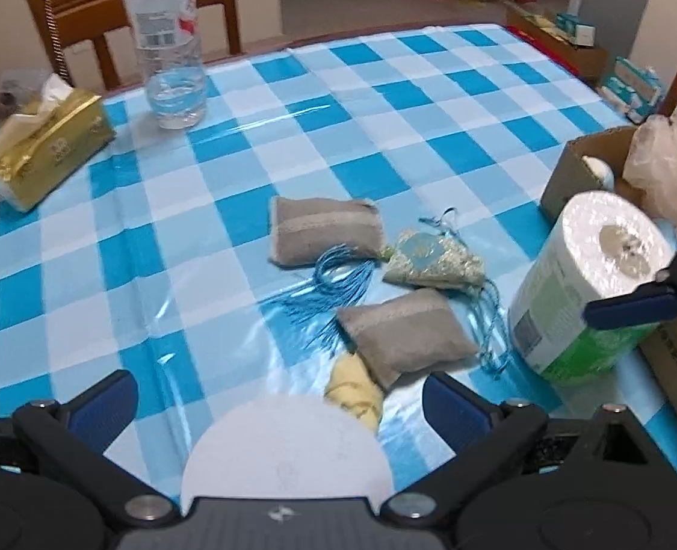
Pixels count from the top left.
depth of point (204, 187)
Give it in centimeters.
39.1cm

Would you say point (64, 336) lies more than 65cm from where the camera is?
no

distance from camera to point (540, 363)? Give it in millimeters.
291mm

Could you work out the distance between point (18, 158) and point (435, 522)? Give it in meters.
0.448m

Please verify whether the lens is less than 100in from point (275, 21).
yes

